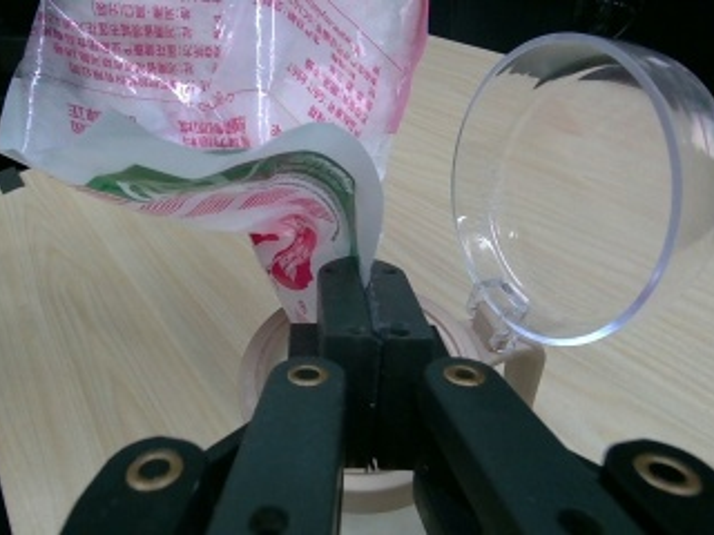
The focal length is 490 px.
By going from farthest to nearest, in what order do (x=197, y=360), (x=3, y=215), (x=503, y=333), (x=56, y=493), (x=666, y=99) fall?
(x=3, y=215), (x=197, y=360), (x=56, y=493), (x=503, y=333), (x=666, y=99)

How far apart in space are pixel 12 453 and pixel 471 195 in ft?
0.86

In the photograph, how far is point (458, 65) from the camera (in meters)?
0.57

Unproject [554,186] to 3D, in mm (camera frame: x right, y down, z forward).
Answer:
(63, -26, 162)

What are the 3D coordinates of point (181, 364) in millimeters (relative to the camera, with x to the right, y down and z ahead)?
(-103, 57, 277)

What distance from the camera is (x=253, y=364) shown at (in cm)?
16.0

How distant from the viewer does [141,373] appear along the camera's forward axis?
27.4 cm

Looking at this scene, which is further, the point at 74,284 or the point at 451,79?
the point at 451,79

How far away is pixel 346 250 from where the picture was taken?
0.404 feet

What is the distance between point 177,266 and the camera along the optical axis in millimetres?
341

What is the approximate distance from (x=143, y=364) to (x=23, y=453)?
0.07 metres

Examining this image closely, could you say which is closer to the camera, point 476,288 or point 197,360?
point 476,288

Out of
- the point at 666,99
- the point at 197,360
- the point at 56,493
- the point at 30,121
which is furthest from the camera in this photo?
the point at 197,360

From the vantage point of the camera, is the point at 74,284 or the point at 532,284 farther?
the point at 74,284

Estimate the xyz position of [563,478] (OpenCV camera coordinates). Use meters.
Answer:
(0.023, 0.023, 0.056)

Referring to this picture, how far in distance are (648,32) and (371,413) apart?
209.8 centimetres

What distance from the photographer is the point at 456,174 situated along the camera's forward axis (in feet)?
0.54

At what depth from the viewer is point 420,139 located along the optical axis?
1.481ft

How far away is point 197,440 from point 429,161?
292 mm

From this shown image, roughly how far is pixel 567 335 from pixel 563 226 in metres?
0.05

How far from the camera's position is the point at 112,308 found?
0.31 meters

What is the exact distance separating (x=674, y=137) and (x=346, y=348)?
75 mm

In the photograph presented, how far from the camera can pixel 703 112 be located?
107 millimetres
